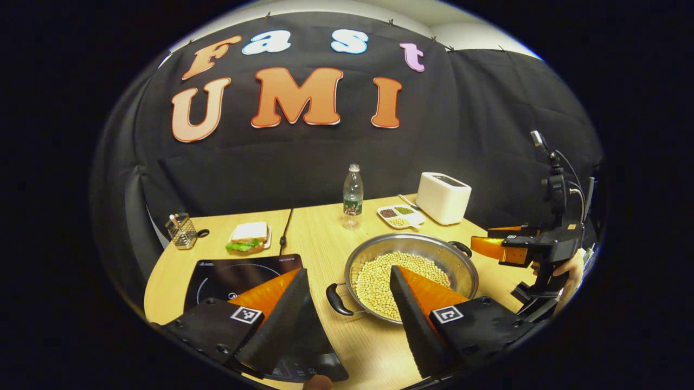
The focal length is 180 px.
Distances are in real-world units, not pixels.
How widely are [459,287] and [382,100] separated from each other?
2.771 feet

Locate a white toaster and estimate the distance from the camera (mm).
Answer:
(443, 189), 550 mm

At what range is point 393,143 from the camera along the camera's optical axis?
77.5 centimetres

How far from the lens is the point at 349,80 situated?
60.9 centimetres

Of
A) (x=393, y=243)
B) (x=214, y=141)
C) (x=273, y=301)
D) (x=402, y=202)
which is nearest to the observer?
(x=273, y=301)

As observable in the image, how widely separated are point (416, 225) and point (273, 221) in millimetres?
487

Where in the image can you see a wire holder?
(181, 230)

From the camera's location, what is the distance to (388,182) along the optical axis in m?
0.838

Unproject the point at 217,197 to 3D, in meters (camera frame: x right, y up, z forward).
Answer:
(-0.560, -0.004, 0.602)

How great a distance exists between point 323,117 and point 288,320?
72.8 centimetres

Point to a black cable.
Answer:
[283,236]

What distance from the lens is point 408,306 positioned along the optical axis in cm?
7.8

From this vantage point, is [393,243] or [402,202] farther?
[402,202]

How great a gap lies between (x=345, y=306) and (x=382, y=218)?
1.370ft

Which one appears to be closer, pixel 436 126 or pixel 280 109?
pixel 280 109

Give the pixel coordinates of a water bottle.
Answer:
(352,195)

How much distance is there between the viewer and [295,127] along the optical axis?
614 mm

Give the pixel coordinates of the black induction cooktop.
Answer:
[238,273]

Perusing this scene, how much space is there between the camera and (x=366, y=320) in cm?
21.6

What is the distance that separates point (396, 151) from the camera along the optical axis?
2.609 ft

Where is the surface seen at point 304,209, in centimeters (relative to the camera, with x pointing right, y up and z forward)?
(-16.4, -6.1, 67.6)

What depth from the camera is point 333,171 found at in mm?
727
